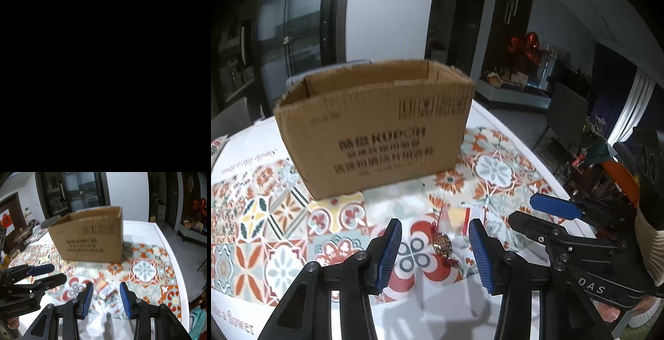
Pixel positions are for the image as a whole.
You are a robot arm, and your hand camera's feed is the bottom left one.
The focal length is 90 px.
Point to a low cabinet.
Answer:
(193,232)

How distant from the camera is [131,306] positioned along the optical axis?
0.228ft

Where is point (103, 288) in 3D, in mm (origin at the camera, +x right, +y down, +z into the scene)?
(0, 79, 197)

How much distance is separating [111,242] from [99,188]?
4.505 feet

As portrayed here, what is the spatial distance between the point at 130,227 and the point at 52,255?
456 mm

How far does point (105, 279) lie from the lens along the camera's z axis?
0.237 m

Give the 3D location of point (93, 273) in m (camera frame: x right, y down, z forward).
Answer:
(-0.032, 0.053, 0.260)

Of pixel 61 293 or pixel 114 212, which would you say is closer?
pixel 61 293

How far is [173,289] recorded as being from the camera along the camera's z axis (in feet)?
0.542

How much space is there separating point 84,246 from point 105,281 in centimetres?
11.9

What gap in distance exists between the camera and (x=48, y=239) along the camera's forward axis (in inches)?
22.49

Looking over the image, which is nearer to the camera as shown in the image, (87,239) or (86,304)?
(86,304)

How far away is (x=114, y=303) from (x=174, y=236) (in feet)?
7.901

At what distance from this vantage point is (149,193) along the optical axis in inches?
33.94

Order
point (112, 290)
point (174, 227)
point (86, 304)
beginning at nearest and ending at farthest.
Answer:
point (86, 304), point (112, 290), point (174, 227)

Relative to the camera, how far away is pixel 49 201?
4.909 ft

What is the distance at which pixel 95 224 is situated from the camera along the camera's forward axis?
193 mm

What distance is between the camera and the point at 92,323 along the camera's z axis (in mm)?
149
